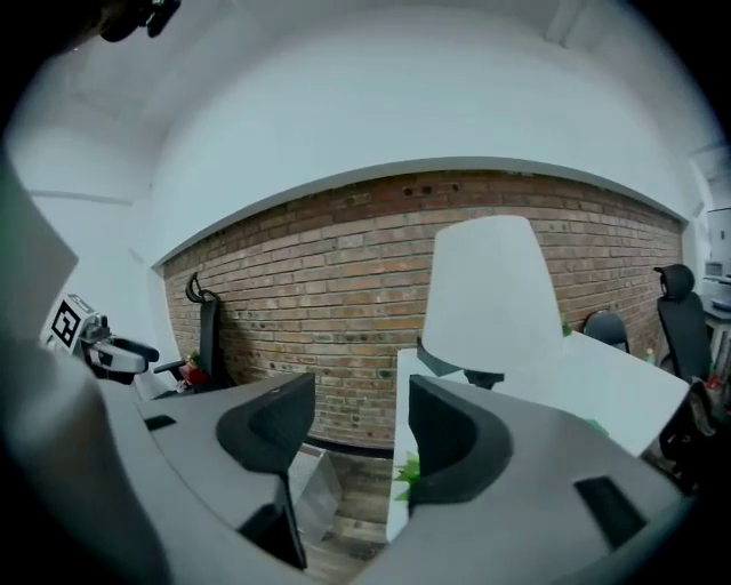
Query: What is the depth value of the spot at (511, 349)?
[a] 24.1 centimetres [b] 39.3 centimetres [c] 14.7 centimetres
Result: [c]
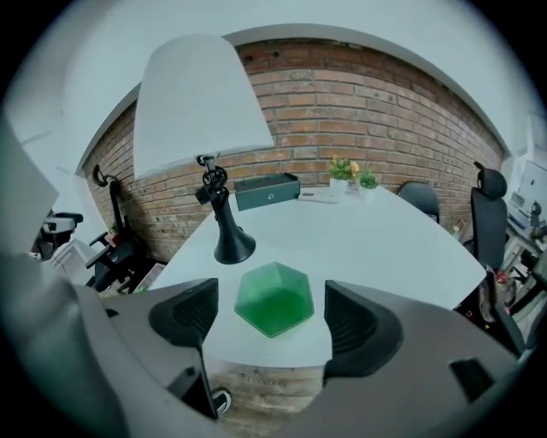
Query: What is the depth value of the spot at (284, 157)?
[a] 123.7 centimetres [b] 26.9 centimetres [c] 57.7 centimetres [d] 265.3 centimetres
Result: [c]
